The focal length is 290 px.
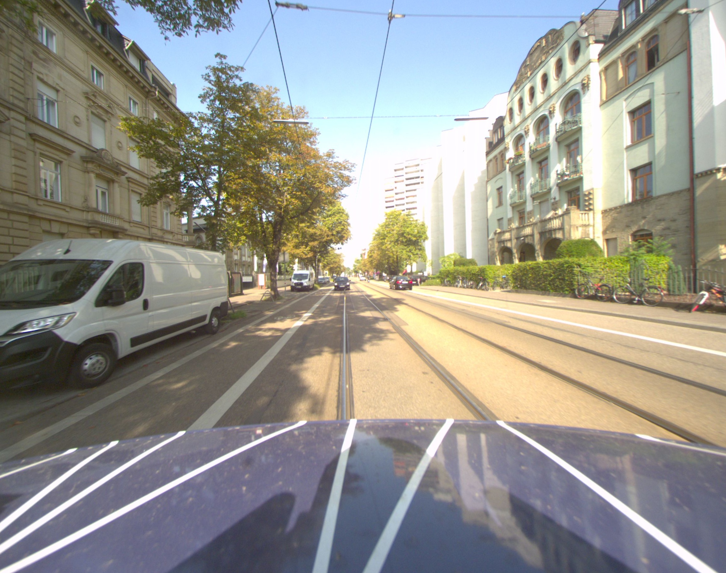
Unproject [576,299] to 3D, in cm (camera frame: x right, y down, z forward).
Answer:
(1020, 60, 1405)

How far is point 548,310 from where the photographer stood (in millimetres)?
12127

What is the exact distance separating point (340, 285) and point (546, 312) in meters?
20.0

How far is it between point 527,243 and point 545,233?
234 cm

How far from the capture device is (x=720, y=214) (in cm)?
1326

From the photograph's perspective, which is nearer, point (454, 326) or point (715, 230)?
point (454, 326)

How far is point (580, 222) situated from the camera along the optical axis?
19.3m

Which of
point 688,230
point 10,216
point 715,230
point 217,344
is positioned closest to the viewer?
point 217,344

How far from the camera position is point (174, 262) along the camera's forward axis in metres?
6.51

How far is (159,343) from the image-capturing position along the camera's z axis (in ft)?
19.2

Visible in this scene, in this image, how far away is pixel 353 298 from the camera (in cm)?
1973

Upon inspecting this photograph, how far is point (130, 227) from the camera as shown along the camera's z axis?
63.3ft

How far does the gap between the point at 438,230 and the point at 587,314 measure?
5339 centimetres

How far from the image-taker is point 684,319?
8882mm

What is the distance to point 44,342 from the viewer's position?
380 cm

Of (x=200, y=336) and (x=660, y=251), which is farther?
(x=660, y=251)

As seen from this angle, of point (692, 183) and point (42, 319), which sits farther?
point (692, 183)

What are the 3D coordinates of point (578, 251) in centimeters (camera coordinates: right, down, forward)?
(1134, -188, 1544)

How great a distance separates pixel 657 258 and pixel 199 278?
19.8m

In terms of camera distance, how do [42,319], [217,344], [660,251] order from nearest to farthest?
[42,319] < [217,344] < [660,251]

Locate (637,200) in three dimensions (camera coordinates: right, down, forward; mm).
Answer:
(16632, -5249, 17726)

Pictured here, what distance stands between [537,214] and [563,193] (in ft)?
10.5

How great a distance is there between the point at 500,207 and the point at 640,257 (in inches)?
745
